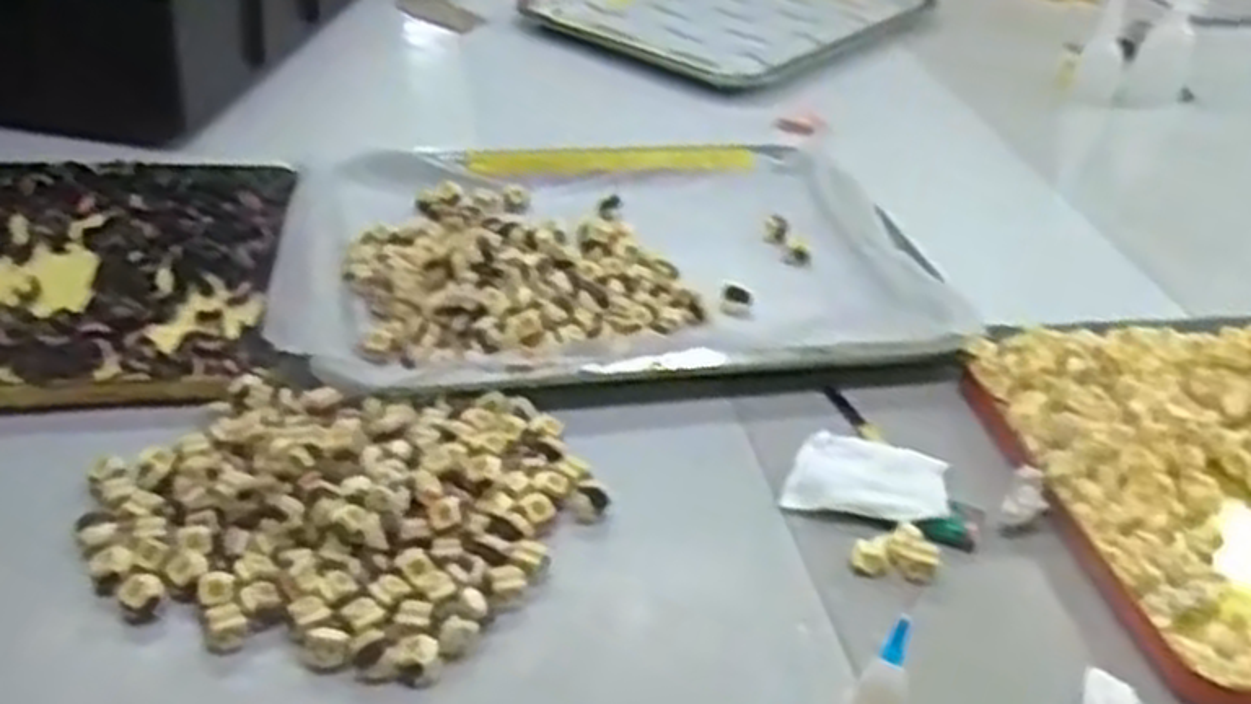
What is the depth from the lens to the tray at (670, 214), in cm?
73.1
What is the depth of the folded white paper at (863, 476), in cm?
58.5
